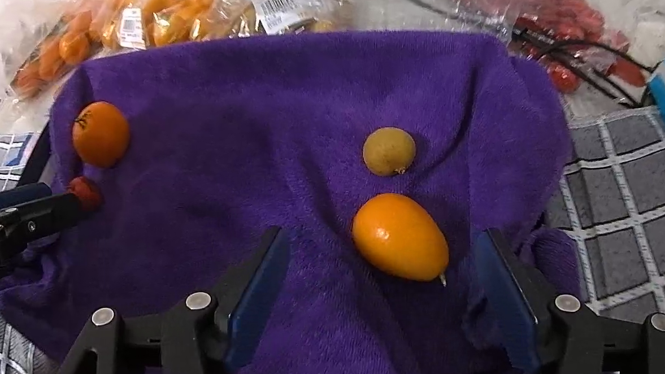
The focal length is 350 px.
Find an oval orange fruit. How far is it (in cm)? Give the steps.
Position in the image: (393, 232)
Edges: (364, 203), (438, 277)
Span in pixels = √((438 − 364)² + (277 − 203)²) = 105 px
Real span ≈ 4.2 cm
Depth = focal length × real span ÷ span in pixels = 350 × 4.2 ÷ 105 = 14.0 cm
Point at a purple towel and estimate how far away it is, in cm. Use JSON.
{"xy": [368, 367], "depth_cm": 12.2}
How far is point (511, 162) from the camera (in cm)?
15.3
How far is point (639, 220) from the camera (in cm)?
15.1
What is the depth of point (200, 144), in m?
0.192
